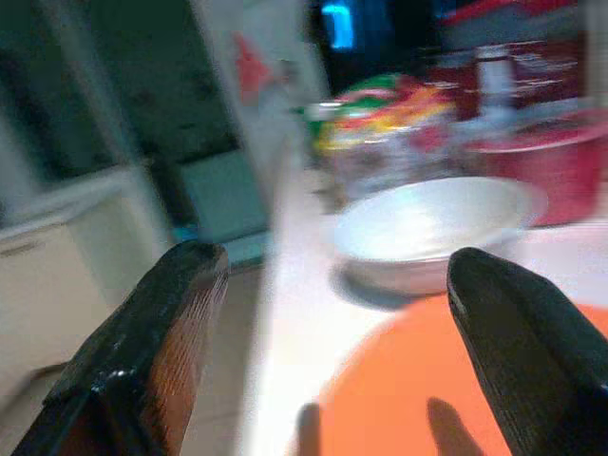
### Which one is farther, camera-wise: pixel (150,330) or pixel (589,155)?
pixel (589,155)

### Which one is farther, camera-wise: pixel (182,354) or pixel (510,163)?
pixel (510,163)

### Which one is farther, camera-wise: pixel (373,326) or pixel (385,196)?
pixel (385,196)

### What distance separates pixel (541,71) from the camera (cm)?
41.2

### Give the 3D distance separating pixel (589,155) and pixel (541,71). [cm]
12.9

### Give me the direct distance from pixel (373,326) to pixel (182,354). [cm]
24.9

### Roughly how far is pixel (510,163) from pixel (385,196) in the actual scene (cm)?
11.6

